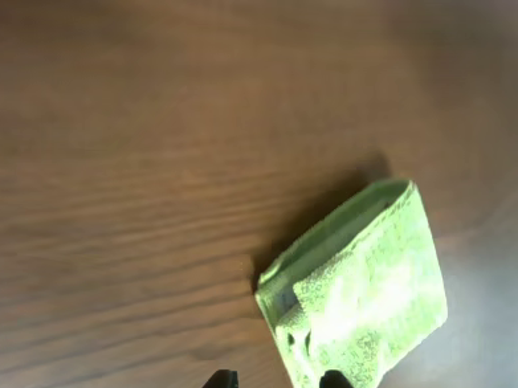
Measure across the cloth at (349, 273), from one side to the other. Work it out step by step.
Real size ≈ 12.8 cm
Edges: (326, 217), (389, 369)
Size in pixels = √((389 − 326)² + (369 − 217)²) = 165 px
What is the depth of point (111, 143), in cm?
22.8
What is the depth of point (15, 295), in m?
0.21
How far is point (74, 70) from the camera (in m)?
0.21
